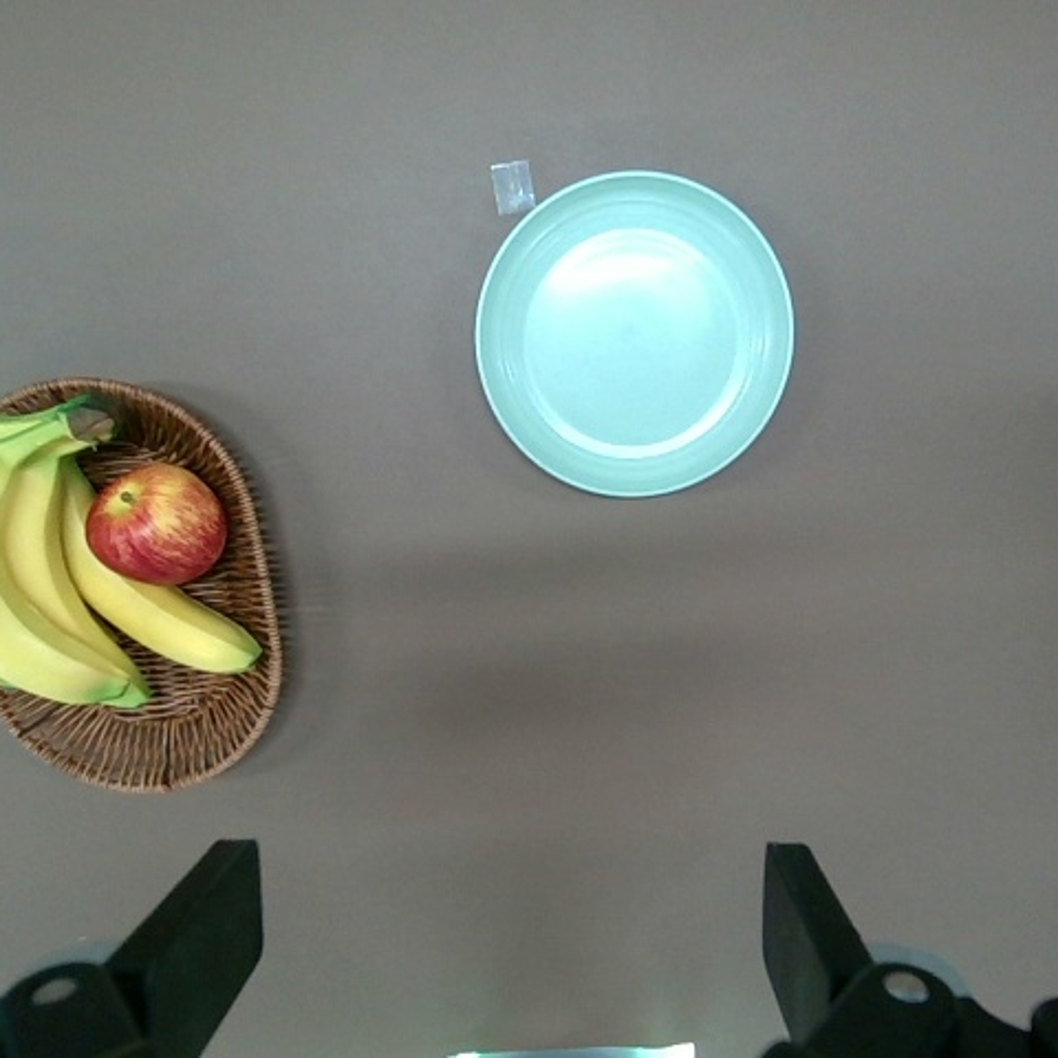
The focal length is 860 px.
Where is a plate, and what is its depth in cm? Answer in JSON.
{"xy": [638, 325], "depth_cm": 54.6}
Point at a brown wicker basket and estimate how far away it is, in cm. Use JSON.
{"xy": [197, 726], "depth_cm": 59.2}
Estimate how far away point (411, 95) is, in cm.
52.0
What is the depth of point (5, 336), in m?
0.545
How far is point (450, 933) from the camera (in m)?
0.638
